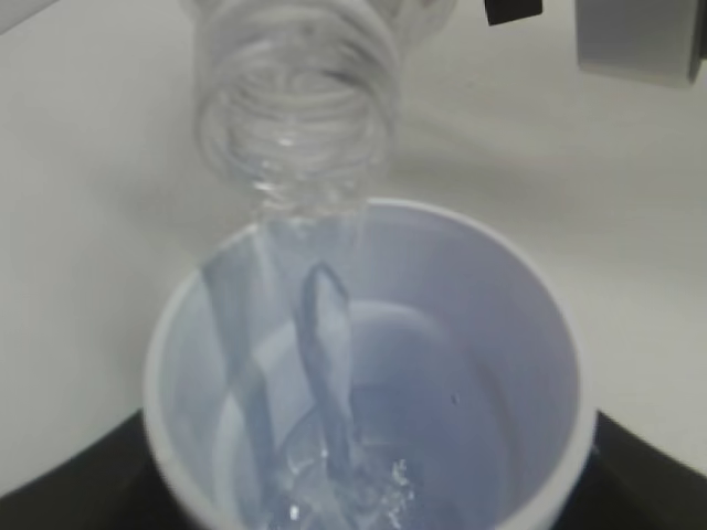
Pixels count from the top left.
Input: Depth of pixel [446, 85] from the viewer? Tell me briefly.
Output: Maybe 30.3 cm.
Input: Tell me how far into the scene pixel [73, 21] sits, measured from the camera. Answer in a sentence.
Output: Its depth is about 38.6 cm.
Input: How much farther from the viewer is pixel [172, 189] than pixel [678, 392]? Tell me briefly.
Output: About 8.6 cm further away.
